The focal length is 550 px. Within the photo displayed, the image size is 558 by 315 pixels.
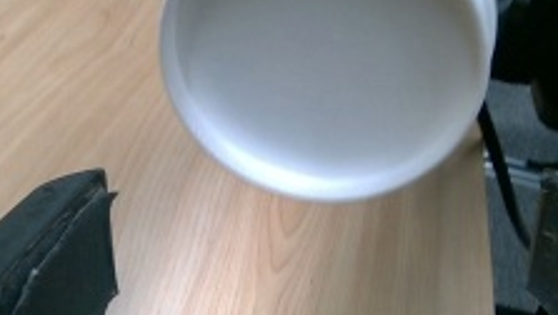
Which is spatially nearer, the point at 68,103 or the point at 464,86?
the point at 464,86

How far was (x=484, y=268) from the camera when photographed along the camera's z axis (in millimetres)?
356

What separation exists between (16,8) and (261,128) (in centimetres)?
46.9

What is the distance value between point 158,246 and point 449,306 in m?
0.181

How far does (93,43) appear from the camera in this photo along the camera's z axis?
47.0 centimetres

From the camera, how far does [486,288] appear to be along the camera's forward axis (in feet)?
1.132

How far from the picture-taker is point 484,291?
1.124ft

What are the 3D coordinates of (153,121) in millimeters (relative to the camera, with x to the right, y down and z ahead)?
(-95, -27, 411)

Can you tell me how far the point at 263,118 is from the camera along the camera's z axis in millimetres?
108

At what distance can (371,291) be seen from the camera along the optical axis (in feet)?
1.086

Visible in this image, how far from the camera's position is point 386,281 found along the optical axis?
338 mm

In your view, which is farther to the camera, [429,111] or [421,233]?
[421,233]

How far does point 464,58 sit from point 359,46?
1.8 centimetres

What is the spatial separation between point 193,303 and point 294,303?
0.191 feet

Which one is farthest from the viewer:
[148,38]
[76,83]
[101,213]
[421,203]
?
[148,38]

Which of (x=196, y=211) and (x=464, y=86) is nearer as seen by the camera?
(x=464, y=86)

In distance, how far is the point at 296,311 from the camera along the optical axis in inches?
12.33

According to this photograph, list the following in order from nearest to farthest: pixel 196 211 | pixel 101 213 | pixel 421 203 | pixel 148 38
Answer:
pixel 101 213, pixel 196 211, pixel 421 203, pixel 148 38

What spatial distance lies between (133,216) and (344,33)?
275 mm

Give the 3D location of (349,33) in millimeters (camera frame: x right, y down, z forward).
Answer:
(12, -22, 97)

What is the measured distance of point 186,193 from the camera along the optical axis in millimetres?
365

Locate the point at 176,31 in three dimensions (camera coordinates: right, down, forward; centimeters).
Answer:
(-1.9, -2.4, 10.1)

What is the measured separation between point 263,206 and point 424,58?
10.86 inches
